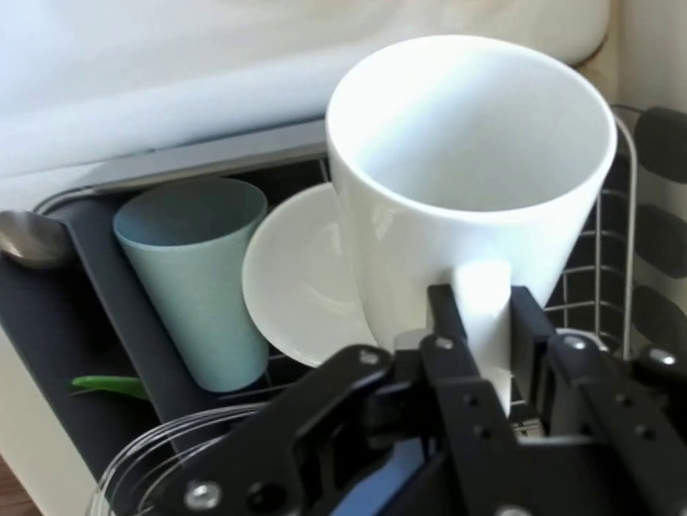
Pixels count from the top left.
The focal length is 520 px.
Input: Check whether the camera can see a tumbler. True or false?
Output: true
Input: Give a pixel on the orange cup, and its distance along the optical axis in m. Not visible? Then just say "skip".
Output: skip
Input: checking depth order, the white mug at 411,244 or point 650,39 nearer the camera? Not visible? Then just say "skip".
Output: white mug at 411,244
